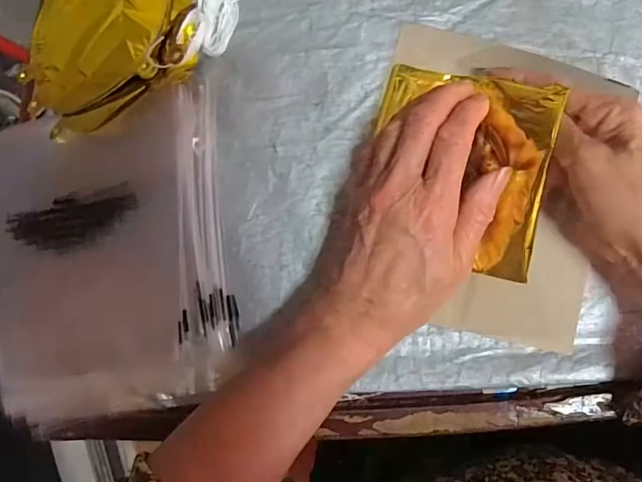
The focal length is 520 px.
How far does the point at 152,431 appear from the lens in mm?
335

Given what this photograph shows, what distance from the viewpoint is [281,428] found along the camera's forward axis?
0.931ft

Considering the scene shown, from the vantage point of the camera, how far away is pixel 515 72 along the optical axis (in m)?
0.305

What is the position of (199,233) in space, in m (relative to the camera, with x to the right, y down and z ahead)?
(-0.084, -0.007, 0.348)

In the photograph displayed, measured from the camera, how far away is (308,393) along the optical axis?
28.8 centimetres

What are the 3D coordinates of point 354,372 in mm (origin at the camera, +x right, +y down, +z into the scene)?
(18, 76, 297)

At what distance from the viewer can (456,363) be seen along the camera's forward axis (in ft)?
1.055

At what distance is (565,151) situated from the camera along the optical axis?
0.881ft

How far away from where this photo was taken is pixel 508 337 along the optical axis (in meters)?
0.319

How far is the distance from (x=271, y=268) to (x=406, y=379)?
0.116m

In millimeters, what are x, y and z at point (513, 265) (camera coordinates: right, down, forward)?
(118, 14, 303)

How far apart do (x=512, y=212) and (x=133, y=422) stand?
0.296 meters

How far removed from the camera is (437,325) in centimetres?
32.9

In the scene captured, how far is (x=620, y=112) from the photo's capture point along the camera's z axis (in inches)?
9.96
